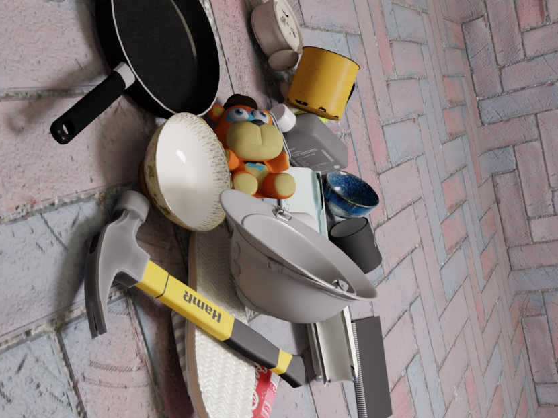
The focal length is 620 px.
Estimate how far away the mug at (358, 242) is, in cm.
119.1
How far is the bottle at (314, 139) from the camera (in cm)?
104.2
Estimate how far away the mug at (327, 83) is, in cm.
102.5
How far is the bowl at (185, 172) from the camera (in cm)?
74.6
